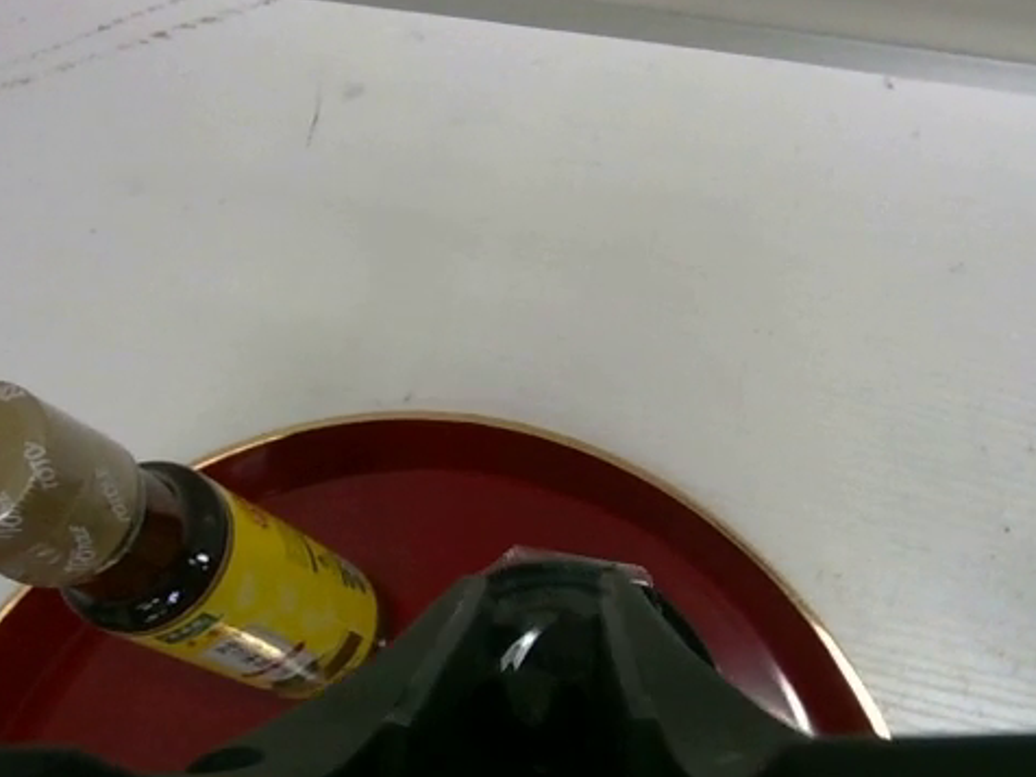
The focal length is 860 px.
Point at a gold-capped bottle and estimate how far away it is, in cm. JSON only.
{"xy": [159, 556], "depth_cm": 16.4}
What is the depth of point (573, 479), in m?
0.27
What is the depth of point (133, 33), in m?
0.38
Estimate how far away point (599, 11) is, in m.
0.36
